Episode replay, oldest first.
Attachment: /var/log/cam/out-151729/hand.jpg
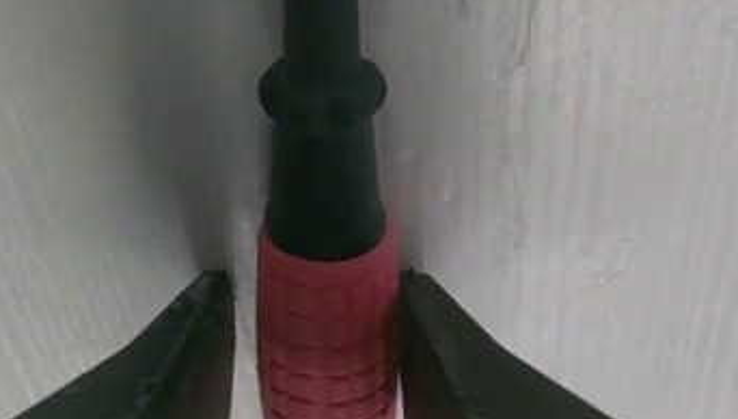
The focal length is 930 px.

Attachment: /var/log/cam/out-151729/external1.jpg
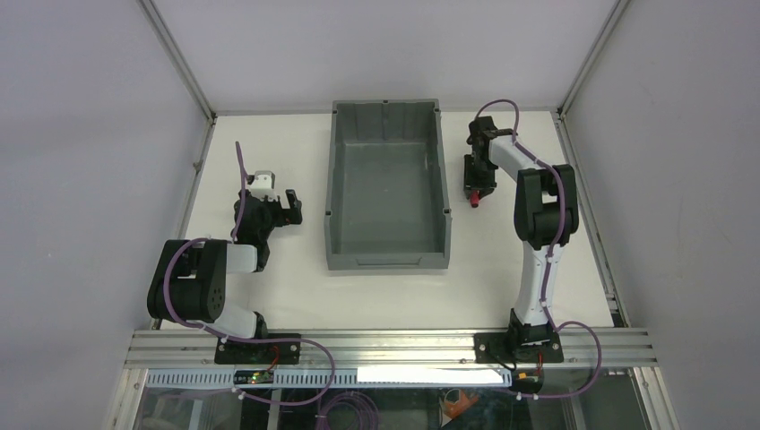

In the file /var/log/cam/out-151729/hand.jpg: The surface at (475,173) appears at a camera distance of 0.14 meters.
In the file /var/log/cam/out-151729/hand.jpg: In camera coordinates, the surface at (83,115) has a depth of 0.13 meters.
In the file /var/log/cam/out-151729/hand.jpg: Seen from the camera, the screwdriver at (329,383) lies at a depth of 0.14 meters.
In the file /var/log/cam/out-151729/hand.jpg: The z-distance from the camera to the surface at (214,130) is 0.13 meters.
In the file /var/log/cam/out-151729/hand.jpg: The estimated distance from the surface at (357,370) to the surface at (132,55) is 0.06 meters.
